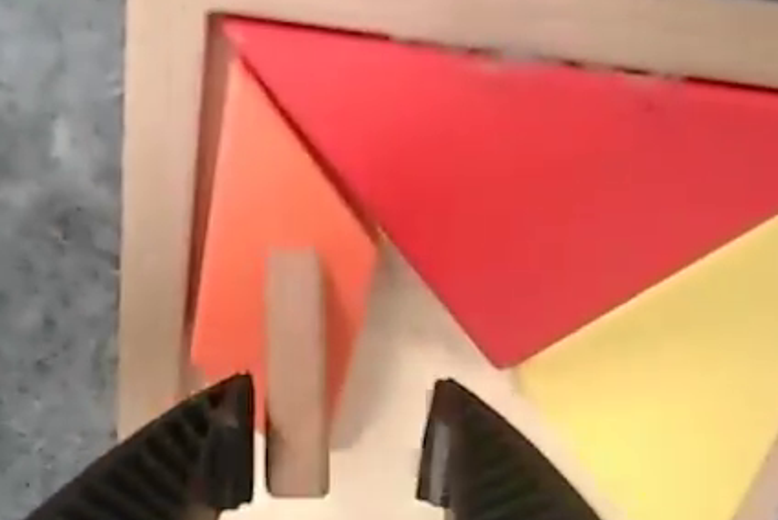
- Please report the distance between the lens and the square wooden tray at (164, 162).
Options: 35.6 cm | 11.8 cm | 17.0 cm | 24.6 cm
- 11.8 cm
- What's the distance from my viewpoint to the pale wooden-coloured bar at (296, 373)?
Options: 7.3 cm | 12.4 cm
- 12.4 cm
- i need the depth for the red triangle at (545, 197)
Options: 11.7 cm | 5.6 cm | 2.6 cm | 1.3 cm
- 11.7 cm
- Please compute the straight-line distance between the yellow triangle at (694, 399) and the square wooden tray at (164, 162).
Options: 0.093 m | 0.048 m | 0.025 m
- 0.093 m
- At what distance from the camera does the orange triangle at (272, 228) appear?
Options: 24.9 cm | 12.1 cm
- 12.1 cm
